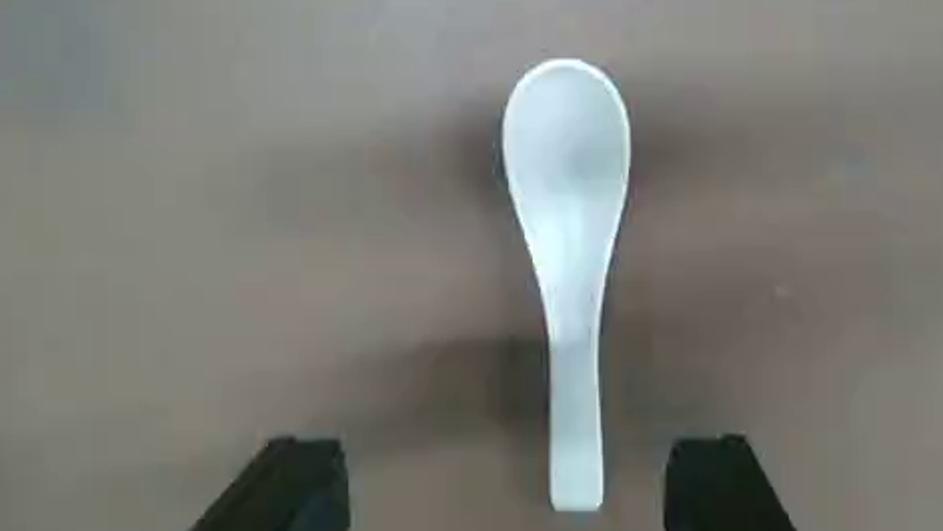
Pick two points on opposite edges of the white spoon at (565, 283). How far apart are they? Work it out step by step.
Actual size ~ 14.4 cm
Edges: (565, 59), (565, 511)
Size in the image = 511 - 59 = 452 px
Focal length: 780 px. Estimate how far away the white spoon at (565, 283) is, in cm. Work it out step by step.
Depth = focal length * actual size / size in the image = 780 * 14.4 / 452 = 24.8 cm
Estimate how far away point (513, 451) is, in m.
0.250
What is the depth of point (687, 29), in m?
0.224
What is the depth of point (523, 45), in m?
0.224
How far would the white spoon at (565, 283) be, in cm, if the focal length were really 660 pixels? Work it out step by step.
Depth = focal length * actual size / size in the image = 660 * 14.4 / 452 = 21.0 cm
